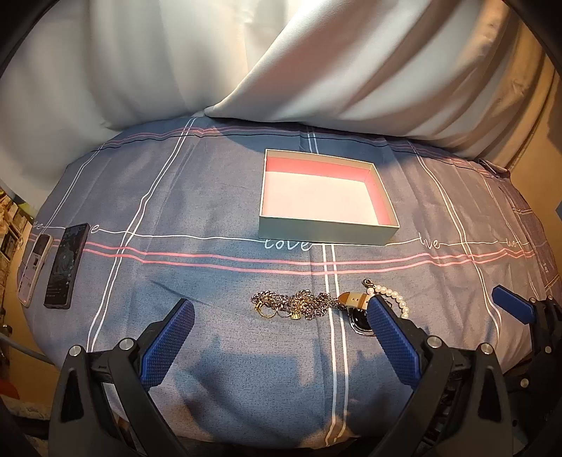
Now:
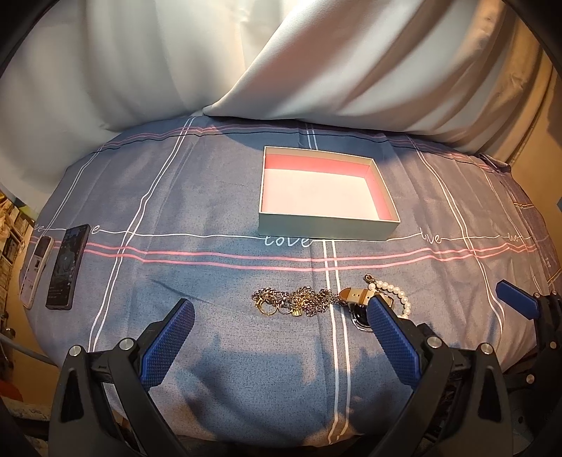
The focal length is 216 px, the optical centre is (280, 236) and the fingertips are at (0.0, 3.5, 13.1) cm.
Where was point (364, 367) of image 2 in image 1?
[361, 371]
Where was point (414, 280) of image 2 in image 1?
[412, 284]
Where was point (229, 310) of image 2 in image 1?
[229, 312]
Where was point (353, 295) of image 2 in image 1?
[352, 300]
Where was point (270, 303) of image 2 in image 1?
[269, 306]
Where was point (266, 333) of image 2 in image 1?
[265, 336]
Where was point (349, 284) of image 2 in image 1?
[348, 288]
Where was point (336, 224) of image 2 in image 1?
[335, 229]
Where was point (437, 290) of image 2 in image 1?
[435, 295]
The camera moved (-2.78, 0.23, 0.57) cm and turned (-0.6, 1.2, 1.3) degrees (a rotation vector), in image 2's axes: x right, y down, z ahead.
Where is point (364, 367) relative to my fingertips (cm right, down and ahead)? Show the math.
Match in image 1: (361, 371)
Lens distortion: too large to triangulate
Depth by eye ≈ 20.0 cm
Right of the camera ≈ 9.6 cm
Down from the camera ≈ 14.9 cm
From the fingertips = (right, down, depth) - fingertips = (9.6, 14.9, 20.0) - (0.0, 3.5, 13.1) = (9.6, 11.4, 6.9) cm
Between the fingers? no
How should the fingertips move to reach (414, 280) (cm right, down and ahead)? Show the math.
Match in image 1: (412, 284)
Lens distortion: too large to triangulate
Depth by eye ≈ 26.7 cm
Right of the camera ≈ 19.6 cm
Down from the camera ≈ 6.3 cm
From the fingertips = (right, down, depth) - fingertips = (19.6, 6.3, 26.7) - (0.0, 3.5, 13.1) = (19.6, 2.8, 13.6) cm
Between the fingers? no
